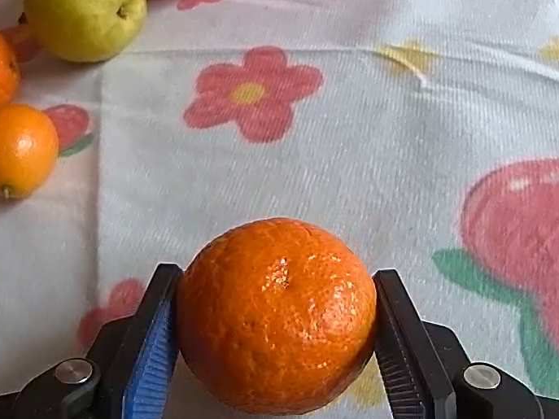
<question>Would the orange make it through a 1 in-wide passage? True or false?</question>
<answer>False</answer>
